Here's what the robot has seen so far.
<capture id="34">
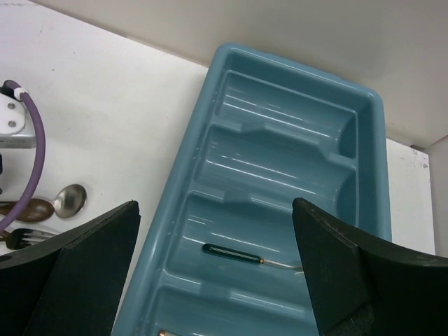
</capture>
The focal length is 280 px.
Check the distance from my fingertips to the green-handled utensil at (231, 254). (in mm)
roughly 258 millimeters
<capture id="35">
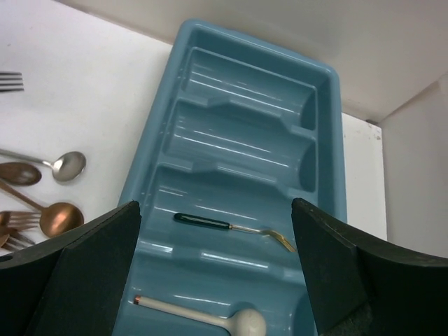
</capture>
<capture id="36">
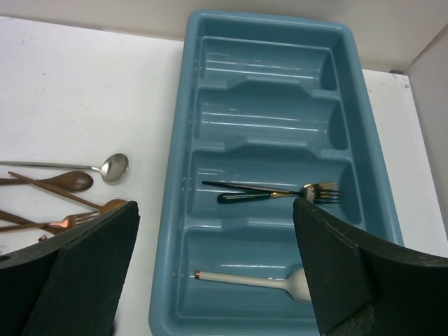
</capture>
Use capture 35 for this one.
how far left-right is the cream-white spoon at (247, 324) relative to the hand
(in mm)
right by 33 millimeters
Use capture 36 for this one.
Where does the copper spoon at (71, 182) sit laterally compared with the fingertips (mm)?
left by 232 millimeters
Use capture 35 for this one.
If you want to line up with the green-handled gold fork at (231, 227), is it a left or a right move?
right
